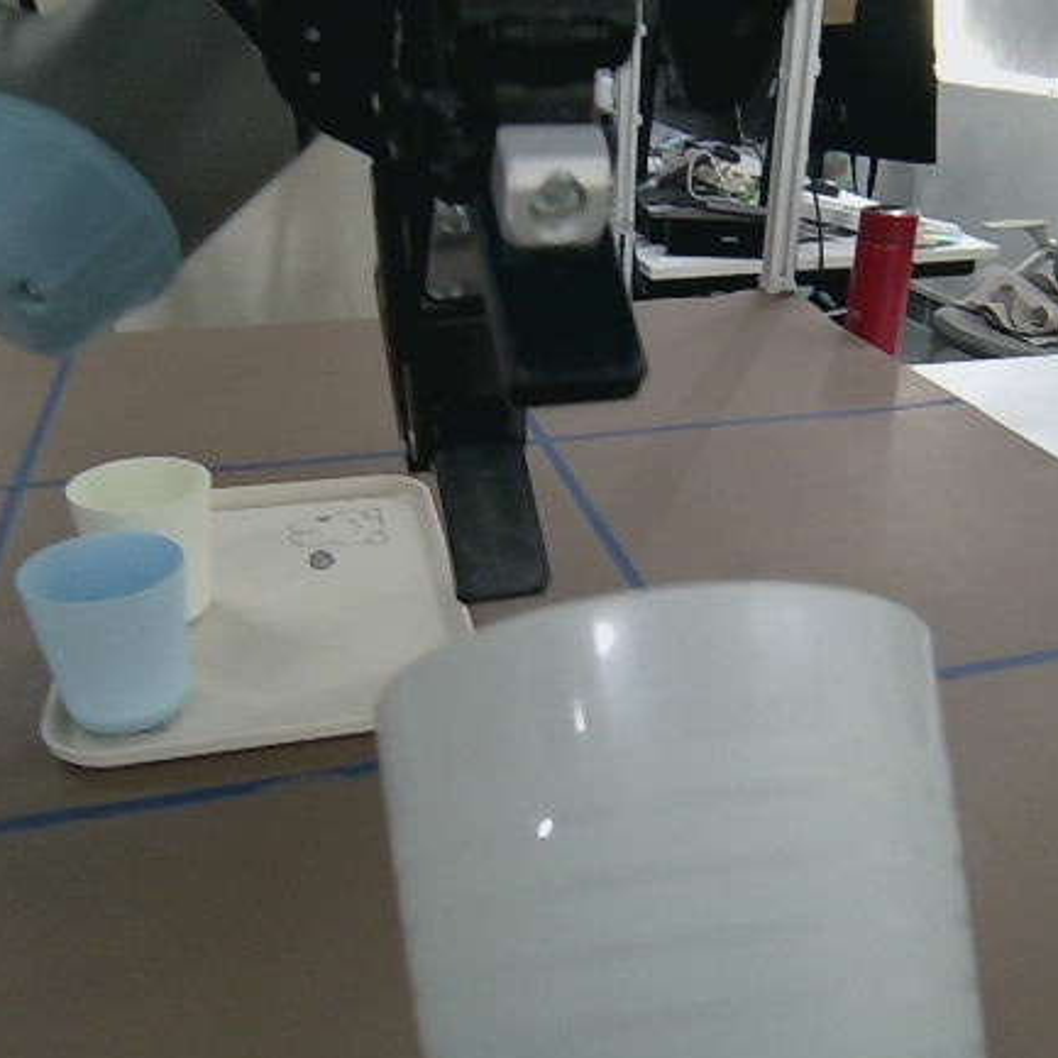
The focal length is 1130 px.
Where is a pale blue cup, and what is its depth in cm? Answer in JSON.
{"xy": [106, 592], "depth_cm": 58.0}
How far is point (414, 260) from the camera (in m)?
0.275
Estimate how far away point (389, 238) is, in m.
0.275
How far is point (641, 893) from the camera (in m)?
0.111
